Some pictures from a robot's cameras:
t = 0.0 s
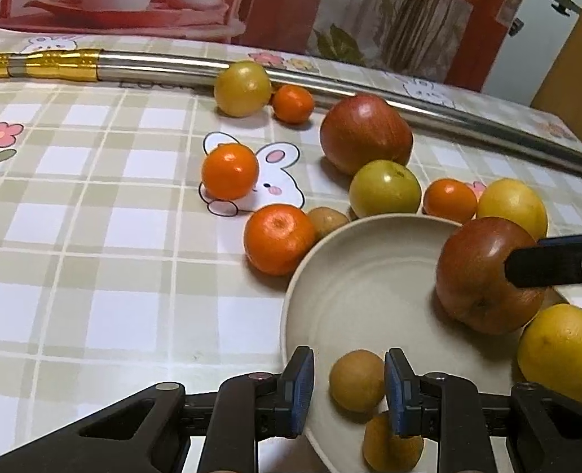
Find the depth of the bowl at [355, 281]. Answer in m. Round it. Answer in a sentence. The depth is 0.23m.
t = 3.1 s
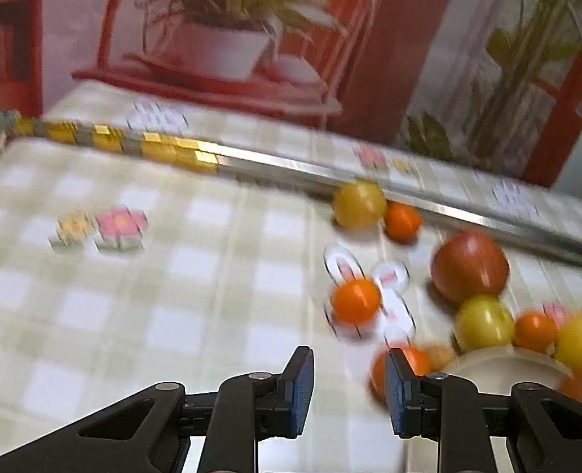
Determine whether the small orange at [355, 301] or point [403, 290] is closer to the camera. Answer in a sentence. It's the small orange at [355, 301].
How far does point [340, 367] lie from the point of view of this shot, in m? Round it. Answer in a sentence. The depth is 0.27m.
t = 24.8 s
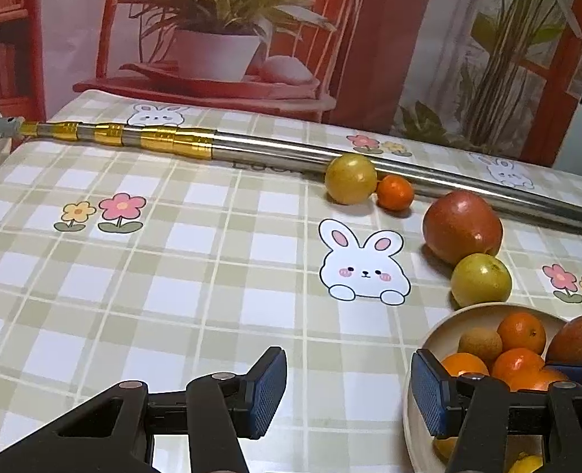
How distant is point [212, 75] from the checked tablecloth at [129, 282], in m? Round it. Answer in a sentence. I'd say 0.49m.
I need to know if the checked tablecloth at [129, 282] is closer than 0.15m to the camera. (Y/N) N
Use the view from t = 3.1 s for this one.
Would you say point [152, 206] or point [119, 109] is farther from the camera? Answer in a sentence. The more distant is point [119, 109].
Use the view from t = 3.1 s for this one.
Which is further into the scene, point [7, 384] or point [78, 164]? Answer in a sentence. Point [78, 164] is more distant.
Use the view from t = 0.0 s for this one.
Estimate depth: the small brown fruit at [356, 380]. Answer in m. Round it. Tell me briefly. About 0.16m from the camera.
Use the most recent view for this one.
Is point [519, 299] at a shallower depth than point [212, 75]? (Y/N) Y
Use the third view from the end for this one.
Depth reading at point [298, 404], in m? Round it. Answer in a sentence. It's about 0.11m away.
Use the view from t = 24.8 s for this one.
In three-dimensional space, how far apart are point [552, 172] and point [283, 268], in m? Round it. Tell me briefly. 0.51m
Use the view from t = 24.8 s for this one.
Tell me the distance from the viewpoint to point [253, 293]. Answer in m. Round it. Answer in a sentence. It's 0.29m away.
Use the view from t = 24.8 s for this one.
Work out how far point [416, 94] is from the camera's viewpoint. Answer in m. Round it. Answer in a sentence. That's 0.71m.
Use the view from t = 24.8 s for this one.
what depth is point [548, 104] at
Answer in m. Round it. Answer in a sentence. It's 0.71m away.
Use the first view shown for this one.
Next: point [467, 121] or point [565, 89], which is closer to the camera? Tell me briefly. Point [467, 121], it seems.
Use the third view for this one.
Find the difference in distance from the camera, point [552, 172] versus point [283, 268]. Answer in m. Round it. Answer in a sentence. Point [552, 172] sits 0.26m further back.
